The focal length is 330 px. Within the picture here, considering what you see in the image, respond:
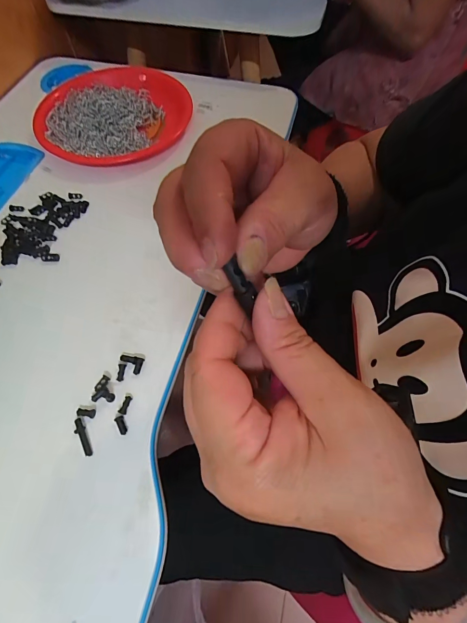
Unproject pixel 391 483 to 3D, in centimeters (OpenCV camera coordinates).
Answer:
(5.3, 5.8, 11.0)

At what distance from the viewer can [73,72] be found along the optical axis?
1.953 feet

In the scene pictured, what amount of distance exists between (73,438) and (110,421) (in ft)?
0.110

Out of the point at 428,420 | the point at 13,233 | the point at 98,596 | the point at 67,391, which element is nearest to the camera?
the point at 428,420

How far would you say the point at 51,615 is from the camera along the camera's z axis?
24.0 cm

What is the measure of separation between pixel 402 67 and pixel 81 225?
85.2cm

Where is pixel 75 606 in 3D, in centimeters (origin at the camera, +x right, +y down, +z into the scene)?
(-11.6, 21.8, 24.0)

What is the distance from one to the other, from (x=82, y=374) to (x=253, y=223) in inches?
10.33

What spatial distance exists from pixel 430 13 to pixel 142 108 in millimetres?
732

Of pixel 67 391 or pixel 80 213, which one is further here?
pixel 80 213

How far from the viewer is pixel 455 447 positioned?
0.202 m

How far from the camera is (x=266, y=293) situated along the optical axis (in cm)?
13.1

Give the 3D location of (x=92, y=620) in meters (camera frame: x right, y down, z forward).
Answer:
(-0.102, 0.224, 0.236)

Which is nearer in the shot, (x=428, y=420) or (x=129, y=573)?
(x=428, y=420)

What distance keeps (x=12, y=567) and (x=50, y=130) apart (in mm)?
514

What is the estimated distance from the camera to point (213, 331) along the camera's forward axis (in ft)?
0.408

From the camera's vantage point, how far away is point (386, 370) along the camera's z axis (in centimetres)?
25.0

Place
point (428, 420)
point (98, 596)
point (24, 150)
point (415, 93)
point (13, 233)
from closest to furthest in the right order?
point (428, 420), point (98, 596), point (13, 233), point (24, 150), point (415, 93)

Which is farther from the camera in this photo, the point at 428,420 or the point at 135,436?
the point at 135,436

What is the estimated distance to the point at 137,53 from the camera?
0.648 meters

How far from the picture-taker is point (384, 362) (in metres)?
0.255

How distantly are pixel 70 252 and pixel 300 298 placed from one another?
296 millimetres

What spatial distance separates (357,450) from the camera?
11.1 centimetres
